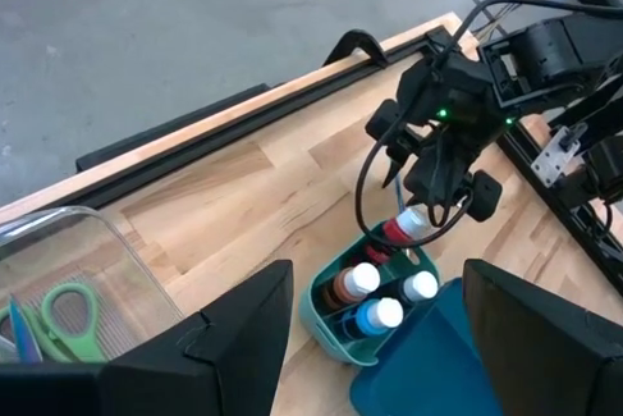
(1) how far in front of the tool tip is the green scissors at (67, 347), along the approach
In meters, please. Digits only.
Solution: 0.174
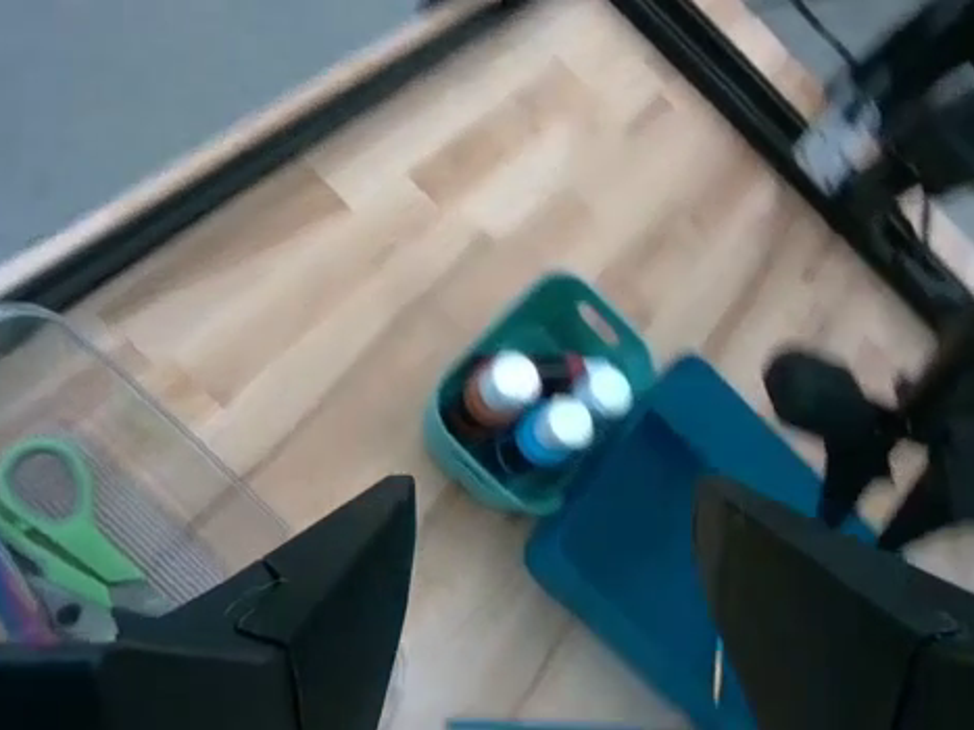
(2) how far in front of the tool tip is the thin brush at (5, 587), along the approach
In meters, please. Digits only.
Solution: 0.162
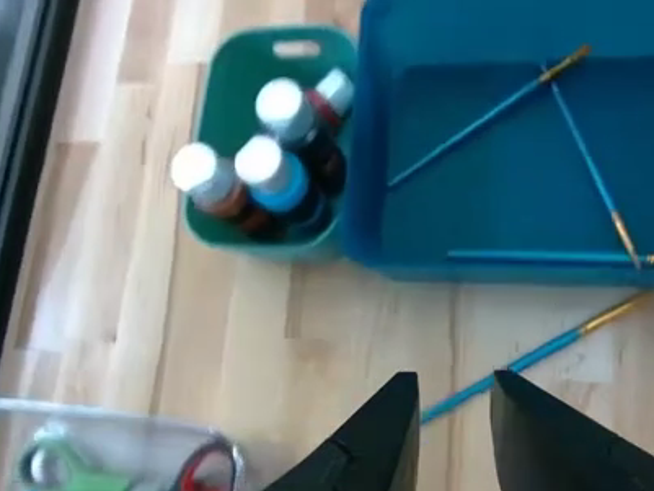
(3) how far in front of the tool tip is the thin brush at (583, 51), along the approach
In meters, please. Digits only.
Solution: 0.311
